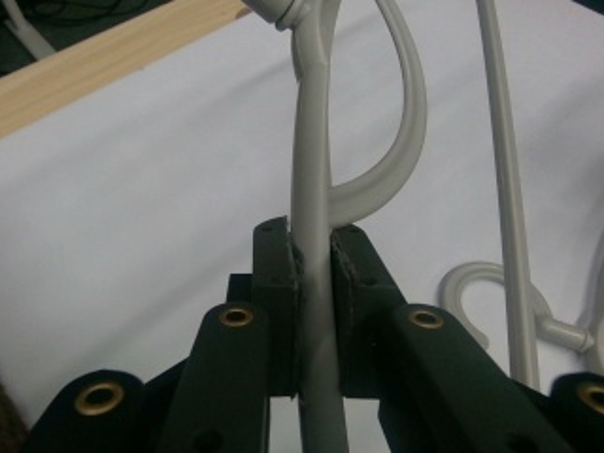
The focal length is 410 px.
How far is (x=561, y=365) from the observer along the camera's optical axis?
251 millimetres

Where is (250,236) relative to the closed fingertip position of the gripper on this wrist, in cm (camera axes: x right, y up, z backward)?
(-3.6, 0.1, -16.2)

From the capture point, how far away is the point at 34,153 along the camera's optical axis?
0.967 feet

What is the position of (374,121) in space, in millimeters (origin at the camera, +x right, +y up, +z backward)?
(58, 85, -338)

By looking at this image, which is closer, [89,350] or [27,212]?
[89,350]

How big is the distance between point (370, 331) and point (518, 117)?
34.0 cm

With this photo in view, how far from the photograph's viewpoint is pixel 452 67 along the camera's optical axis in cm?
38.0

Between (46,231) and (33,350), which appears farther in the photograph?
(46,231)

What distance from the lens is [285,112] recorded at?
1.102 feet

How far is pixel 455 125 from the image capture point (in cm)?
34.3

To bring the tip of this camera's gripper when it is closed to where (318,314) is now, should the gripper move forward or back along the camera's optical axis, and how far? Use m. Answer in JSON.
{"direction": "back", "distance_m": 0.028}

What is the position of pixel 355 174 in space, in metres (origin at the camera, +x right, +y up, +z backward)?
(0.039, 0.039, -0.309)

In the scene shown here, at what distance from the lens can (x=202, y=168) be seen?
0.987 feet

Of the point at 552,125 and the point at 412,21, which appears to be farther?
the point at 412,21

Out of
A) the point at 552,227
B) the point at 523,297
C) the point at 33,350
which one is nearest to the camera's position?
the point at 33,350

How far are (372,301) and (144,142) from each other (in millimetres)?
279

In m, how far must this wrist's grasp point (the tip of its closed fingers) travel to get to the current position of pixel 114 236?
0.199

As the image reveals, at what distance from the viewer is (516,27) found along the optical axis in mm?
416

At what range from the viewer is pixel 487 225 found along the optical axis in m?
0.297

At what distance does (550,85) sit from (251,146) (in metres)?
0.271

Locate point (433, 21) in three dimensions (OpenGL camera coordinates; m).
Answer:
(0.128, 0.201, -0.411)

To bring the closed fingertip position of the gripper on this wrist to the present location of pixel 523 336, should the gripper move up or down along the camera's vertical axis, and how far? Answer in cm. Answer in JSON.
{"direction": "down", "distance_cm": 5.7}

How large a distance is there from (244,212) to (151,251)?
0.223 ft

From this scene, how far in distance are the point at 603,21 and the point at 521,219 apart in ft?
0.918

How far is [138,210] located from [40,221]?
6.7 cm

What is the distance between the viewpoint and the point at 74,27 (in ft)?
4.753

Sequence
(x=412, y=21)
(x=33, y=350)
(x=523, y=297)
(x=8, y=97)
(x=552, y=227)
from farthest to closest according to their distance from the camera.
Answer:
(x=412, y=21), (x=8, y=97), (x=552, y=227), (x=523, y=297), (x=33, y=350)
